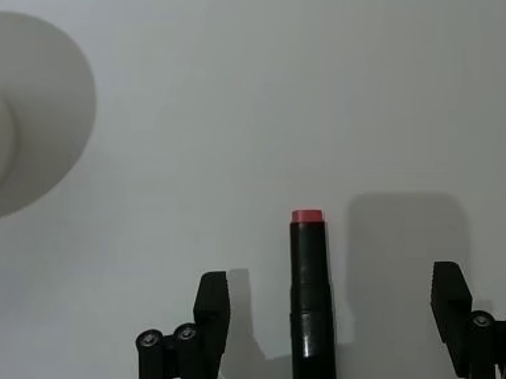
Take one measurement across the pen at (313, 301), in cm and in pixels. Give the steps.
Physical size: about 1.5 cm
Edges: (291, 303), (332, 301)
Size in the image = sqrt((332 - 291)^2 + (303 - 301)^2) = 41 px
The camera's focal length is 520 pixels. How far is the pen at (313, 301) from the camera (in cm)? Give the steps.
Depth = focal length * physical size / size in the image = 520 * 1.5 / 41 = 19.0 cm
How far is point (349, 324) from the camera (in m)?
0.206
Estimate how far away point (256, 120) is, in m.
0.229
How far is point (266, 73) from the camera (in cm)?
23.6
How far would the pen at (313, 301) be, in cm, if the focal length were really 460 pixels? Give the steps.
Depth = focal length * physical size / size in the image = 460 * 1.5 / 41 = 16.8 cm
